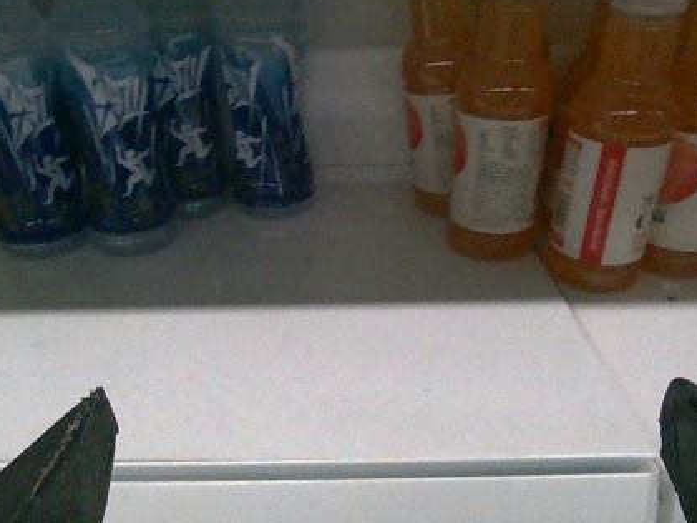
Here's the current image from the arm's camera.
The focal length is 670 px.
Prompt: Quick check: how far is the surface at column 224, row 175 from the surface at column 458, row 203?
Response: 19.4 cm

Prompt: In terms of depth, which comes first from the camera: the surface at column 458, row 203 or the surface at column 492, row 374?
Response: the surface at column 492, row 374

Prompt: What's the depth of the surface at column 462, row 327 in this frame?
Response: 41.3 cm

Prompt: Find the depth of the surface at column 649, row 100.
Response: 40.1 cm

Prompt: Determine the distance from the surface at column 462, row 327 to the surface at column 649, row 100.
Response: 17.4 cm

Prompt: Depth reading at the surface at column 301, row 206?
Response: 54.8 cm

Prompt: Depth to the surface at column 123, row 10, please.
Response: 42.7 cm

